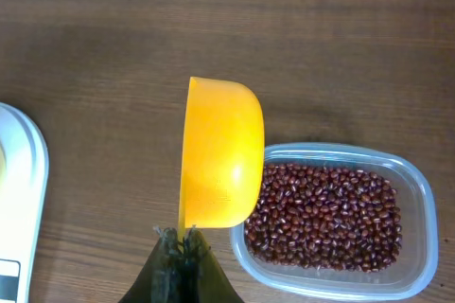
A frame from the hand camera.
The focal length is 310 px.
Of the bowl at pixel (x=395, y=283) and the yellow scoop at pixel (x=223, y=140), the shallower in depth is the yellow scoop.
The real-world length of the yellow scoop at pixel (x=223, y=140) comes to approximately 5 cm.
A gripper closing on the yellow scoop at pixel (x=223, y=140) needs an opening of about 3 cm.
